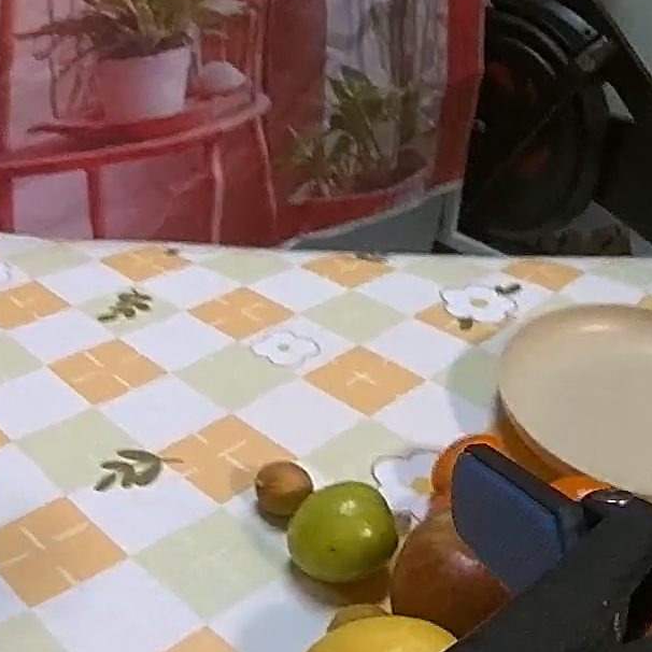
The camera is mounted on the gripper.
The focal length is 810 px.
State whether the small brown fruit seen at (284, 489) lies to the right or left of the dark red apple as seen in the image.
(a) left
(b) right
Answer: (a)
Going by the image alone, is the green fruit seen at (341, 532) on the right or the left of the dark red apple?
(a) left
(b) right
Answer: (a)
When the small brown fruit seen at (284, 489) is the comparison point, does the lemon sit closer to the camera or farther from it?
(a) farther
(b) closer
Answer: (b)
Picture-wise, is the green fruit seen at (341, 532) up or down from the lemon?
(a) up
(b) down
Answer: (a)
From this view, does the green fruit seen at (341, 532) appear wider than 20 mm?
(a) No
(b) Yes
Answer: (b)
Direction in the image for moving the small brown fruit seen at (284, 489) to the lemon? Select up or down.
(a) up
(b) down
Answer: (b)
